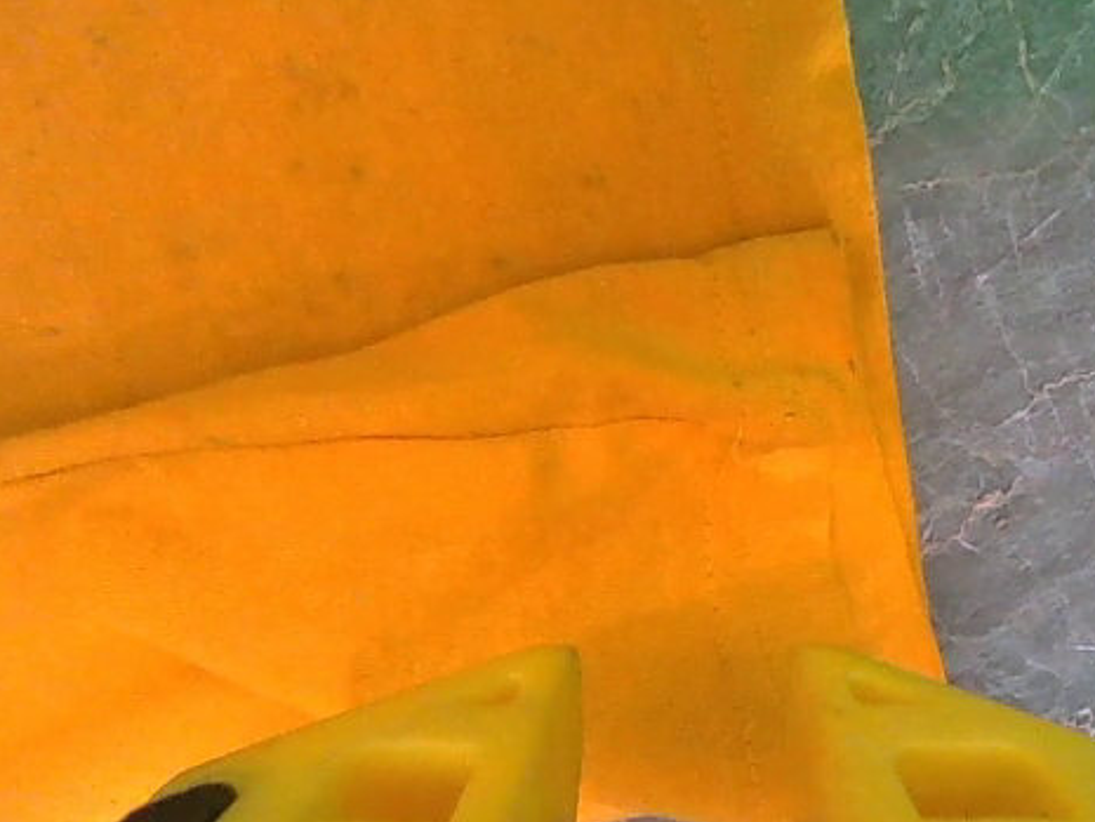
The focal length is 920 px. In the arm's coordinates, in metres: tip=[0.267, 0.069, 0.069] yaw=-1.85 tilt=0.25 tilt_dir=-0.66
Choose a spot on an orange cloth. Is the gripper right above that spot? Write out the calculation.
Orange cloth: at (307, 74)
Where the gripper would land: (658, 507)
Offset right in the image ≈ -0.048 m
Offset up in the image ≈ 0.063 m
Image right, in the arm's axes = (cos(yaw), sin(yaw)) = (cos(-1.85), sin(-1.85)) = (-0.276, -0.961)
Image up, in the arm's axes = (-sin(yaw), cos(yaw)) = (0.961, -0.276)
Move = offset right × image right + offset up × image up = -0.048 × (-0.276, -0.961) + 0.063 × (0.961, -0.276) = (0.074, 0.029) m
Goal = tip + move = (0.267, 0.069) + (0.074, 0.029) = (0.341, 0.098) m
Length of the move = √(0.074² + 0.029²) = 0.079 m
Lined up (within 0.02 m)? 0.079 ≥ 0.02, so no
